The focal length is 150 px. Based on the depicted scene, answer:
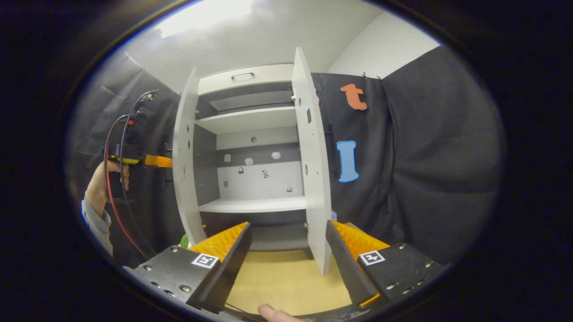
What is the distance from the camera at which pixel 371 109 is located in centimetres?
90.3

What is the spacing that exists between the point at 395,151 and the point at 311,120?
0.960 m

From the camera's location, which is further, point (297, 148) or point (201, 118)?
point (297, 148)

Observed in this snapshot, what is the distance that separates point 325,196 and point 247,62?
217.7 centimetres

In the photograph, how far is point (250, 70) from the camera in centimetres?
56.5

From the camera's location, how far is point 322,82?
0.948 m

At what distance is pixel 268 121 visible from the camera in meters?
0.684

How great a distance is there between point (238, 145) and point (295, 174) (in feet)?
1.349

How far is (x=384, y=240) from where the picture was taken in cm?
91.4

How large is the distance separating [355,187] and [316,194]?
0.732 m

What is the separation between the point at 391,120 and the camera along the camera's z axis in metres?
0.876

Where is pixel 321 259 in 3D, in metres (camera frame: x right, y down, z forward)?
(0.094, 0.296, 0.305)

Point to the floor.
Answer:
(286, 282)

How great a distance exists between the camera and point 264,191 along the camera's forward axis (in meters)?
0.852

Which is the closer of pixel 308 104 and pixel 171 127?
pixel 308 104

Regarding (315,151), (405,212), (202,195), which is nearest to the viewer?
(315,151)

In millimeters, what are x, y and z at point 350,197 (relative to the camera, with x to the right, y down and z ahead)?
(457, 273, 940)

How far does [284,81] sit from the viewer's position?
56.2cm
